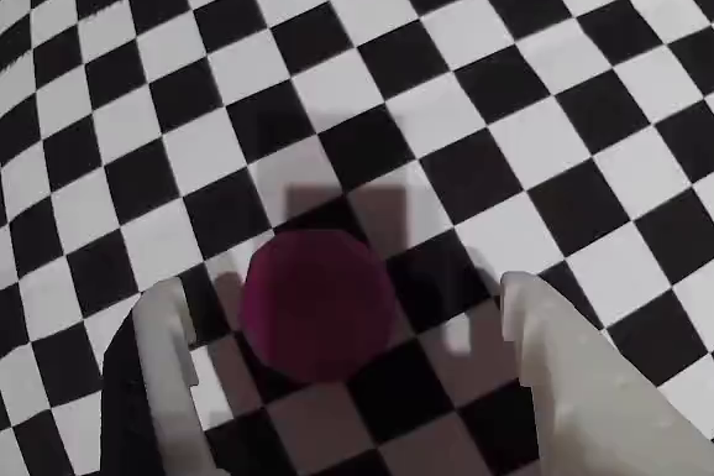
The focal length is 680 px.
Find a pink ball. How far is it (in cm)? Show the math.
Location: (319, 304)
Endpoints: (274, 234), (356, 371)
Apparent size = √((356 - 274)² + (371 - 234)²) = 160 px
Physical size ≈ 3.4 cm
Distance from the camera = focal length · physical size / apparent size = 680 · 3.4 / 160 = 14.4 cm
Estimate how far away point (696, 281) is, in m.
0.160
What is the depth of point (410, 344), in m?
0.156
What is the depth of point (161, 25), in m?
0.195
